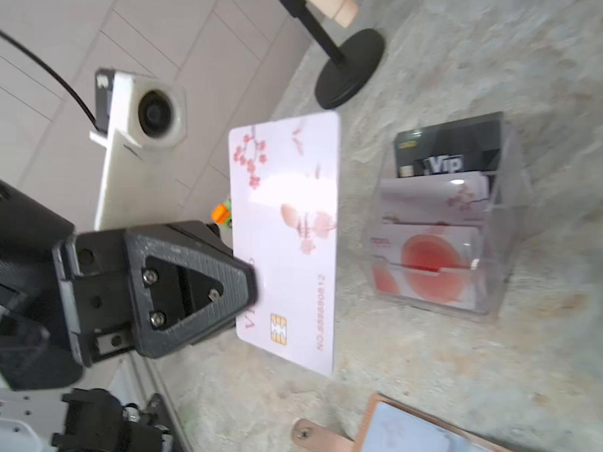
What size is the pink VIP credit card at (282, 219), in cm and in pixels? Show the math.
True span ≈ 9.2 cm
Edges: (280, 355), (284, 119)
Span in the image = √((284 - 280)² + (355 - 119)²) = 236 px
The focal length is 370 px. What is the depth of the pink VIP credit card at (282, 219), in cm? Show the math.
Distance = focal length · true span / span in the image = 370 · 9.2 / 236 = 14.4 cm
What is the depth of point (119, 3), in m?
0.605
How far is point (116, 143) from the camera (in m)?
0.203
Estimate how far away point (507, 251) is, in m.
0.264
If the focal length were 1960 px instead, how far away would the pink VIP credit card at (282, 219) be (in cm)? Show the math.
Distance = focal length · true span / span in the image = 1960 · 9.2 / 236 = 76.4 cm
